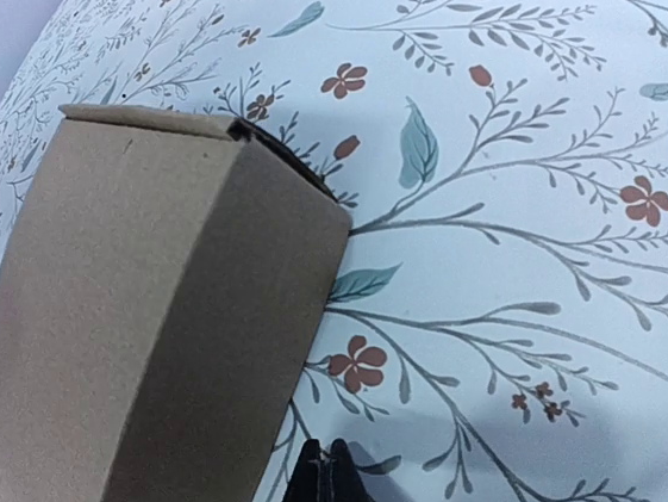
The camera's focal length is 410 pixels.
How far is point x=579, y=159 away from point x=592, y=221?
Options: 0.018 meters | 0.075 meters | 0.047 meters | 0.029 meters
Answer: 0.018 meters
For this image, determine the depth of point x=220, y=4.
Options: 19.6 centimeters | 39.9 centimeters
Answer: 19.6 centimeters
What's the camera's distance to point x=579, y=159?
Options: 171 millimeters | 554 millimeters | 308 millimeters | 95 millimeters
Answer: 95 millimeters
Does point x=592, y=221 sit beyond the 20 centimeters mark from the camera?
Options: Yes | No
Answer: No
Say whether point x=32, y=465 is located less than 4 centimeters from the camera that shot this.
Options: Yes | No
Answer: No
